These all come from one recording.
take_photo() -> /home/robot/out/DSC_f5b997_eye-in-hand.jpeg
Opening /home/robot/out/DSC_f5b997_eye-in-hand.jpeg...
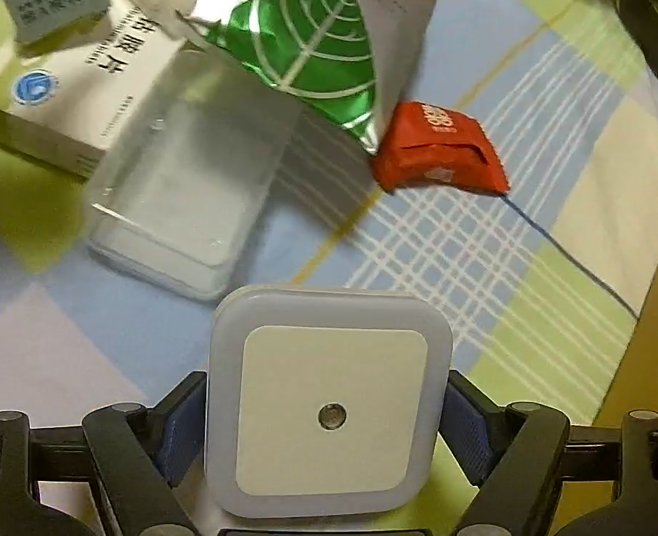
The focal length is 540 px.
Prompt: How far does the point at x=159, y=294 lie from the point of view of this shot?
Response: 18.7 cm

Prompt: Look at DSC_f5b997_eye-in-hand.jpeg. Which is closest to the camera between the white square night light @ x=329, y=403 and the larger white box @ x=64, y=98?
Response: the white square night light

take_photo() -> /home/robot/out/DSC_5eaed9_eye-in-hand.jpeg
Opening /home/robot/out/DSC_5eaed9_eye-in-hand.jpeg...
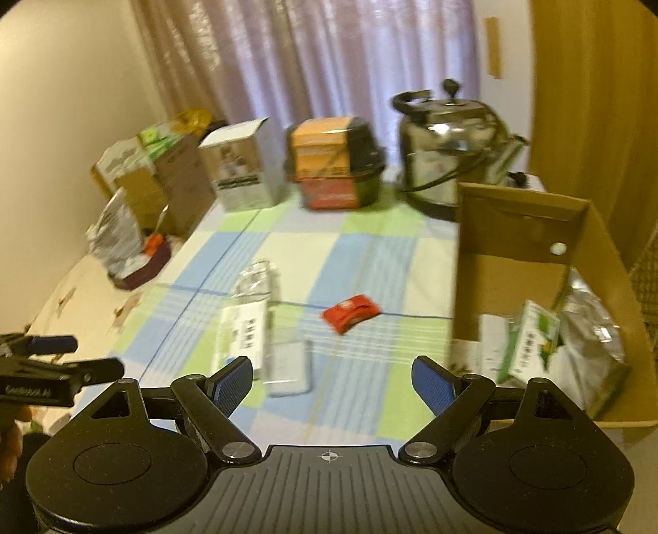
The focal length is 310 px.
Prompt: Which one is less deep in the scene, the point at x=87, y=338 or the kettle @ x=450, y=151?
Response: the kettle @ x=450, y=151

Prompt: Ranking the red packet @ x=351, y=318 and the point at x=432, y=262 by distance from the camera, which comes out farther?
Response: the point at x=432, y=262

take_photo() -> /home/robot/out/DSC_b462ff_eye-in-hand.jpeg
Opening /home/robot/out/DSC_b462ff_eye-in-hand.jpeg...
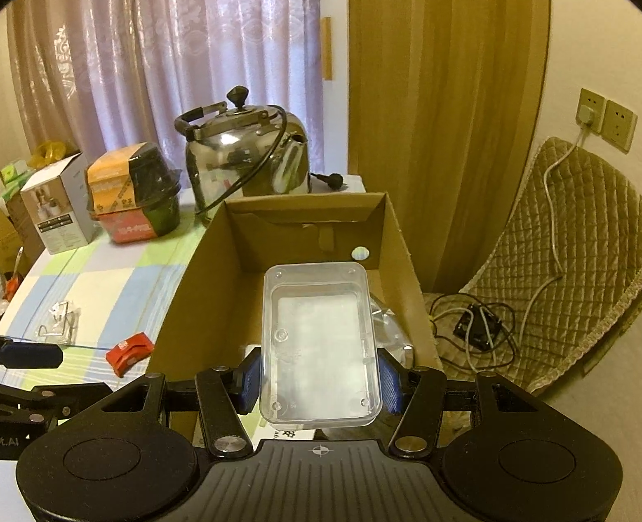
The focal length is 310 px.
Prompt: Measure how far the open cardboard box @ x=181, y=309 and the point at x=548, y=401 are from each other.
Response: 86.8 cm

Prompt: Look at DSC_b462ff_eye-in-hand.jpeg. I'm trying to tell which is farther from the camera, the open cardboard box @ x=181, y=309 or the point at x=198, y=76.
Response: the point at x=198, y=76

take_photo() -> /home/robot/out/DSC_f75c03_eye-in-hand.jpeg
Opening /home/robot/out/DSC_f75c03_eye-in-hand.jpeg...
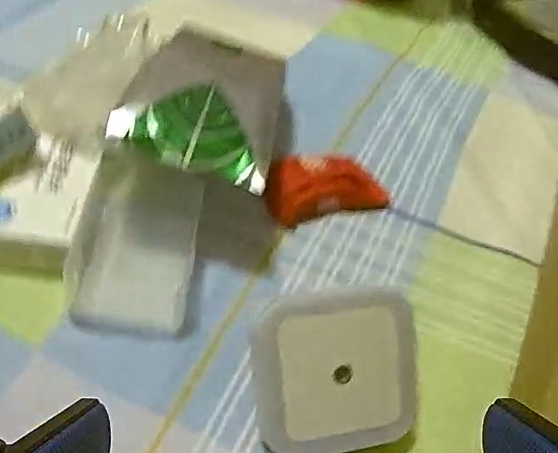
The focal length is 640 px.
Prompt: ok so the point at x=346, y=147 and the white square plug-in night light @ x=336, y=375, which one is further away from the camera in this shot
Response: the point at x=346, y=147

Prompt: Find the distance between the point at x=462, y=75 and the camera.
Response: 49.2 cm

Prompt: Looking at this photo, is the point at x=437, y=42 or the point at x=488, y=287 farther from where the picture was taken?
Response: the point at x=437, y=42

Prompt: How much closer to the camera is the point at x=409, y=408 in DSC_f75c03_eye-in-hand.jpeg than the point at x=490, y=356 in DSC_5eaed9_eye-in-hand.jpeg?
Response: 6.8 cm

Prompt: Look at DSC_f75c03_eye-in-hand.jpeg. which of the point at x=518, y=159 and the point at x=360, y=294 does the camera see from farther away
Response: the point at x=518, y=159

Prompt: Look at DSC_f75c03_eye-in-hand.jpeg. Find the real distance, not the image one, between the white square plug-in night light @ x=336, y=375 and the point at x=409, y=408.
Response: 3.7 cm

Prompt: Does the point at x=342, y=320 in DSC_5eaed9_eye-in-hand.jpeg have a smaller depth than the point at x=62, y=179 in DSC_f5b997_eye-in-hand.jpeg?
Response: no

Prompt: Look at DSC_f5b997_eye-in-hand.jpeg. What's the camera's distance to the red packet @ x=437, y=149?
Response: 23.6 cm

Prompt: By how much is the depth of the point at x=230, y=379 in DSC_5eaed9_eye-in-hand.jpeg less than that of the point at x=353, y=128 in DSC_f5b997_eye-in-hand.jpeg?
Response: 7.8 cm

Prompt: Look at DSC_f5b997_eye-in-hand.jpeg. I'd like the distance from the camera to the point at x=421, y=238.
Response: 23.1 cm

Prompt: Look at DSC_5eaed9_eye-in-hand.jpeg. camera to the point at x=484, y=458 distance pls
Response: 4.8 cm

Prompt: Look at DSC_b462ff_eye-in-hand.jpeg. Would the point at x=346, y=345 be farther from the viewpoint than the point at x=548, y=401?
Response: no

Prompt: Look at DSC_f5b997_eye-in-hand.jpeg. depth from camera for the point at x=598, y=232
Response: 26.7 cm

